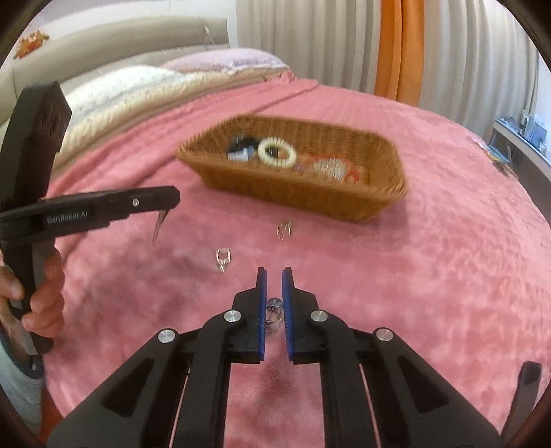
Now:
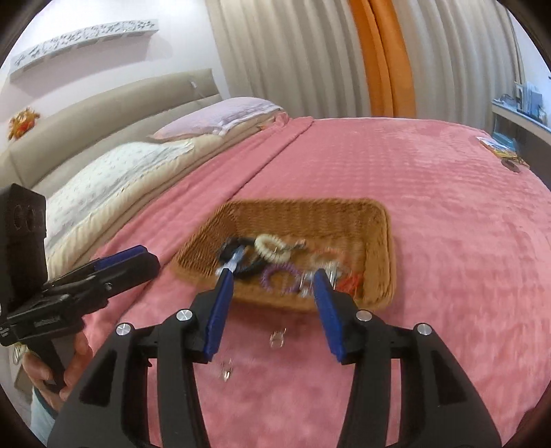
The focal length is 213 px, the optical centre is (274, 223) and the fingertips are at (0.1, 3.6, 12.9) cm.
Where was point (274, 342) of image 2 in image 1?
[280, 233]
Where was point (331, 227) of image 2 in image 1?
[337, 150]
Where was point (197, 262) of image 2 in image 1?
[203, 153]
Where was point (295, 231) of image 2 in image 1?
[302, 147]
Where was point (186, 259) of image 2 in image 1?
[191, 150]
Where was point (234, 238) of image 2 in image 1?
[245, 138]
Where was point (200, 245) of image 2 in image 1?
[206, 142]
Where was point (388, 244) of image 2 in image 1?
[397, 161]
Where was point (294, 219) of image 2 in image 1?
[303, 137]
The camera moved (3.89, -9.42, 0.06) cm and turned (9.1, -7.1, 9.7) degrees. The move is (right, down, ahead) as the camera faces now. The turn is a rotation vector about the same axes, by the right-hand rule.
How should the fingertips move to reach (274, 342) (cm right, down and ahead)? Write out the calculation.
Same point in image 1: (280, 233)
Lens distortion: too large to triangulate
Depth by eye ~ 21.7 cm
Right of the camera ~ -0.1 cm
Down from the camera ~ 13.6 cm
From the fingertips = (right, down, depth) - fingertips = (-0.1, 13.6, 21.7) - (0.1, 3.6, 12.9) = (-0.2, 10.0, 8.8) cm
Between the fingers? no
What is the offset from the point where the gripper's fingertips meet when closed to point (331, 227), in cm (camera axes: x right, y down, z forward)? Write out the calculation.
Same point in image 1: (337, 150)
Lens distortion: too large to triangulate
Depth by eye ~ 32.7 cm
Right of the camera = (x - centre x) * depth / focal length = (331 - 274) * 32.7 / 213 = 8.8 cm
Down from the camera = (y - centre y) * depth / focal length = (227 - 223) * 32.7 / 213 = 0.6 cm
From the fingertips = (right, down, depth) - fingertips = (8.8, 0.6, 32.7) - (0.1, 3.6, 12.9) = (8.7, -3.0, 19.8) cm
Between the fingers? no
